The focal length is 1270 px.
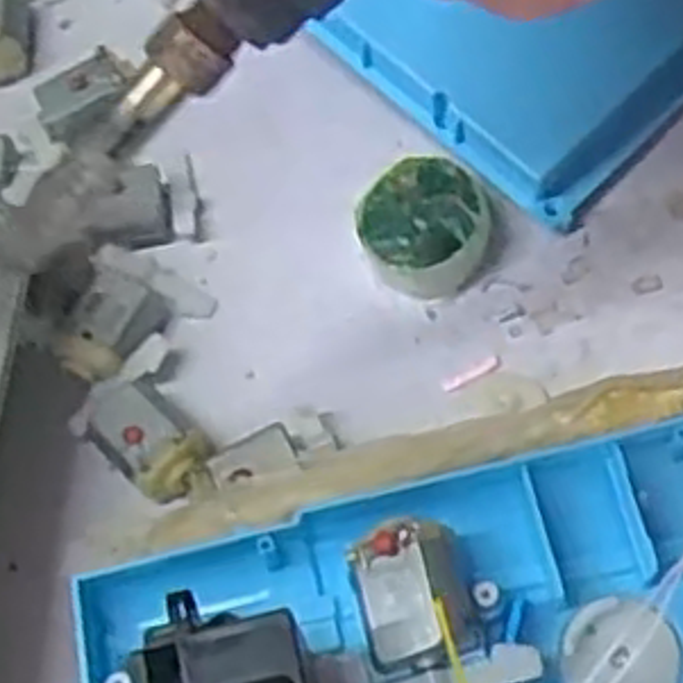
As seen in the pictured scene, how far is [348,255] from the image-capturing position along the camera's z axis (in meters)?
0.343

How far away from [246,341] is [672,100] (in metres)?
0.130

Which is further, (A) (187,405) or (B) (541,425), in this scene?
(A) (187,405)

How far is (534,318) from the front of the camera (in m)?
0.321

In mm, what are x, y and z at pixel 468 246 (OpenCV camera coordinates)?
(32, -24, 319)

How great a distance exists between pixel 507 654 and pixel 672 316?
0.369ft

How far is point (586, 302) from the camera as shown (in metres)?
0.319

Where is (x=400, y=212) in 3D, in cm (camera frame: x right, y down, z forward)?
(1.5, -3.3, 32.4)

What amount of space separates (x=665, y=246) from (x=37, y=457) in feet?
0.545

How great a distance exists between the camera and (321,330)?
335mm

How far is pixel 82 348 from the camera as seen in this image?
32.6cm

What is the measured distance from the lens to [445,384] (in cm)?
31.8

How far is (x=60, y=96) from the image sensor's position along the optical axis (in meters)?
0.366

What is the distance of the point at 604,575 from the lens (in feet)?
0.827

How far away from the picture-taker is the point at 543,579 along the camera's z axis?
0.252 meters

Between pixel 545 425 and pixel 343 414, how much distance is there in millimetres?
72

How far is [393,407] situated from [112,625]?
0.095m

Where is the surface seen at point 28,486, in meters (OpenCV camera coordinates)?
(-0.075, 0.035, 0.325)

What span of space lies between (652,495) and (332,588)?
68 mm
